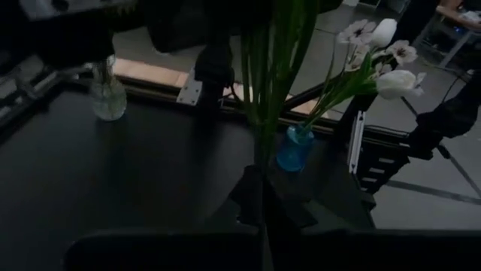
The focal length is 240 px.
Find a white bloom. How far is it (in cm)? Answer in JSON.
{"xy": [398, 83], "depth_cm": 27.4}
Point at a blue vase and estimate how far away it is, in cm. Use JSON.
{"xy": [296, 146], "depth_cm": 47.4}
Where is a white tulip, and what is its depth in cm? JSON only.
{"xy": [383, 34], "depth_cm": 40.7}
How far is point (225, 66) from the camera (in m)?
0.54
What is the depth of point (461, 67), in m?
3.79
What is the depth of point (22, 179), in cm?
40.4
